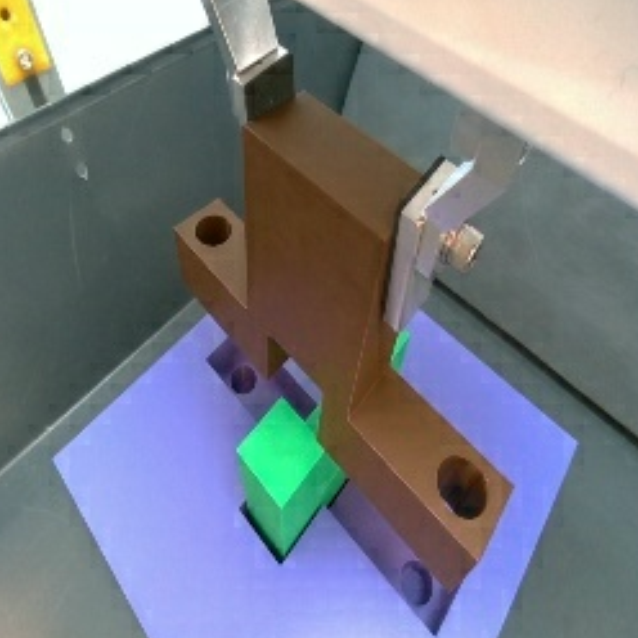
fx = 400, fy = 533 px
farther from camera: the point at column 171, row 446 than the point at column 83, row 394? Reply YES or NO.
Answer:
NO.
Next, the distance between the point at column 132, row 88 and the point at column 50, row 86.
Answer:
Around 0.063 m, point to point.
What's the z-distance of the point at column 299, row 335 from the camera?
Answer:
Close to 0.156 m.
